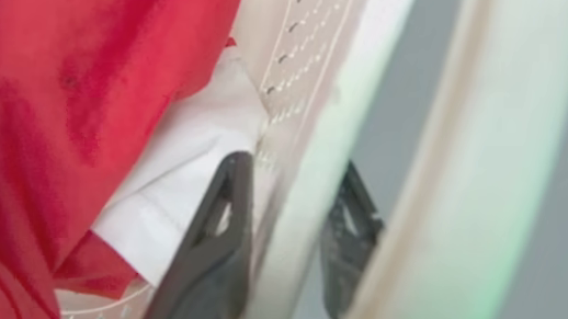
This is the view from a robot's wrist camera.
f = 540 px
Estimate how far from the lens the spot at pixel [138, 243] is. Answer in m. 0.20 m
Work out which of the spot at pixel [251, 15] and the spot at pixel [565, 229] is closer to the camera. the spot at pixel [251, 15]
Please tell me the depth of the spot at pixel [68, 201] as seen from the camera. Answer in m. 0.18 m
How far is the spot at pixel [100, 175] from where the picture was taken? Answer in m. 0.18 m
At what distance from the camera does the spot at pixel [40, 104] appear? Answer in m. 0.17 m
